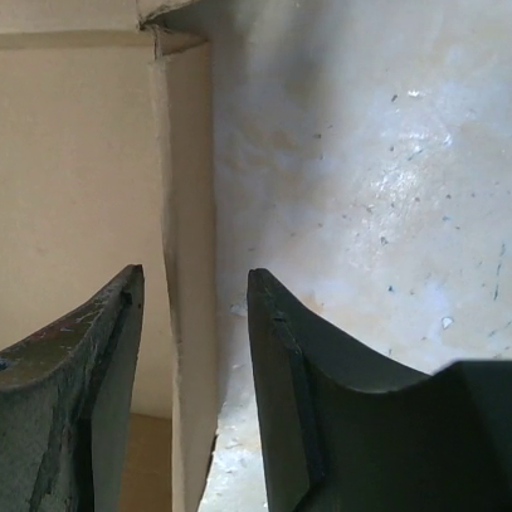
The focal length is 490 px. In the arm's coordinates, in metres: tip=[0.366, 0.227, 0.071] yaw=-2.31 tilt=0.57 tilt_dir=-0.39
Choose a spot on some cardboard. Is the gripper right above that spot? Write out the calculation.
Cardboard: pixel (5, 141)
Spot straight below the gripper: (195, 271)
Gap right in the image: about -0.093 m
Gap up in the image: about 0.028 m
Image right, in the arm's axes = (cos(yaw), sin(yaw)) = (cos(-2.31), sin(-2.31)) = (-0.674, -0.739)
Image up, in the arm's axes = (-sin(yaw), cos(yaw)) = (0.739, -0.674)
Move = gap right * image right + gap up * image up = -0.093 * (-0.674, -0.739) + 0.028 * (0.739, -0.674) = (0.083, 0.050) m
Goal = tip + move = (0.366, 0.227) + (0.083, 0.050) = (0.449, 0.277) m
Length of the move = sqrt(0.083^2 + 0.050^2) = 0.097 m
Lined up (within 0.02 m)? 0.097 >= 0.02, so no
